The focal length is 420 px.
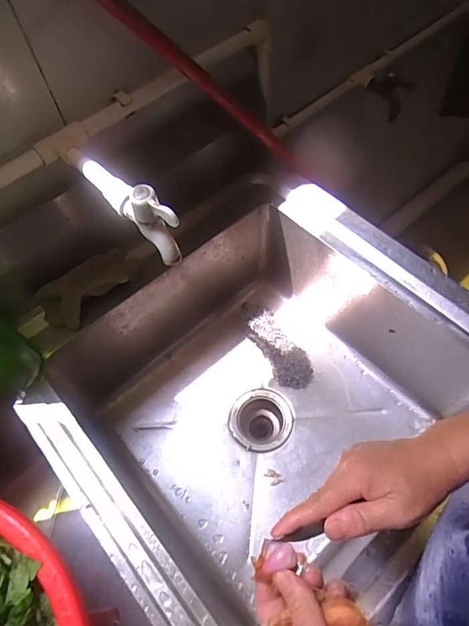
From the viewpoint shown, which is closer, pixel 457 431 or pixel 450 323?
pixel 457 431

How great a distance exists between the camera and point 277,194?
77.4 centimetres

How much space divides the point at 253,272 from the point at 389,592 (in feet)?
1.995

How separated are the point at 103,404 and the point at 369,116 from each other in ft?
3.922

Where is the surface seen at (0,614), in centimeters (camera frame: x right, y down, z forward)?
(-23.8, 30.7, 42.7)

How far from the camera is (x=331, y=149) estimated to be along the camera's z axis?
1529 mm

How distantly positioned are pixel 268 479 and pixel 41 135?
626 mm

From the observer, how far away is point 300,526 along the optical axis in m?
0.344

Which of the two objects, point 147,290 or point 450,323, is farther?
point 147,290

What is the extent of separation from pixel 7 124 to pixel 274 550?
53.6 centimetres

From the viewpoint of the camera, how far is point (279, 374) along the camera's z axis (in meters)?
0.822

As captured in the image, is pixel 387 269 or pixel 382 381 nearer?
pixel 387 269

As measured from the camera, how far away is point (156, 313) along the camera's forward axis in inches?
29.20

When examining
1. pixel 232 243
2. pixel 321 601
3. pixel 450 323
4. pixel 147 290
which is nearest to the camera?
pixel 321 601

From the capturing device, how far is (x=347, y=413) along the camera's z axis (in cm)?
79.1

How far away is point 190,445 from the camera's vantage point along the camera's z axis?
2.576 ft

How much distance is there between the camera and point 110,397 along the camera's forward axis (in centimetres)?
81.7

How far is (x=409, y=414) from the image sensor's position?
0.772 metres

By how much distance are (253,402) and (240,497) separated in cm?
17.7

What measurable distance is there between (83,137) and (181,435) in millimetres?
532

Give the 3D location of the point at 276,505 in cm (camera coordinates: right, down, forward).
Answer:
(7.1, 32.2, 70.4)

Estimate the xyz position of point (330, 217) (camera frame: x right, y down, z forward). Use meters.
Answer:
(0.160, -0.160, 0.702)

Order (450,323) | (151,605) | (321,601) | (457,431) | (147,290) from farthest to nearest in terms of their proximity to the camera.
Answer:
(147,290) → (450,323) → (151,605) → (457,431) → (321,601)
